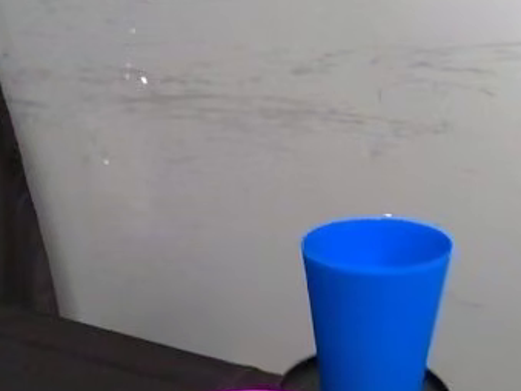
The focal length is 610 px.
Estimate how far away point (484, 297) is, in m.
0.645
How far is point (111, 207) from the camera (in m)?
0.900
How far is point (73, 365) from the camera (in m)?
0.516
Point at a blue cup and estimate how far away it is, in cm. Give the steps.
Pixel: (374, 271)
Edges: (311, 308), (431, 334)
Apparent span = sqrt((431 - 311)^2 + (334 - 308)^2) = 123 px
Real span: about 5.1 cm
Distance = focal length * real span / apparent span = 610 * 5.1 / 123 = 25.3 cm
